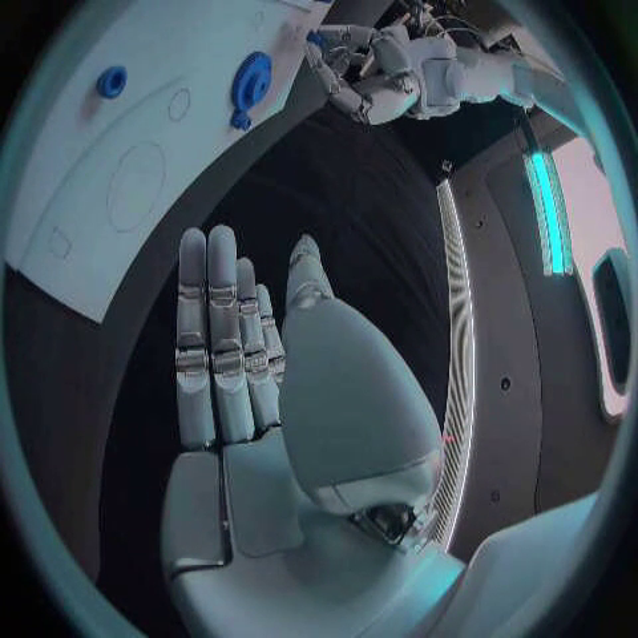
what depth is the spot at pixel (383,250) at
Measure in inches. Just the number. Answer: 33.4
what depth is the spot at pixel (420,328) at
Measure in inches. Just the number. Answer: 35.8
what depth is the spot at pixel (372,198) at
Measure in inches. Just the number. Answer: 35.4
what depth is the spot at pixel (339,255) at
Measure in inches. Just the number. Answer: 27.2
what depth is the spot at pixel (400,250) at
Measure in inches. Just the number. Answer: 36.9
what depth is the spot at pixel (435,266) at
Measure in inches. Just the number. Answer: 46.3
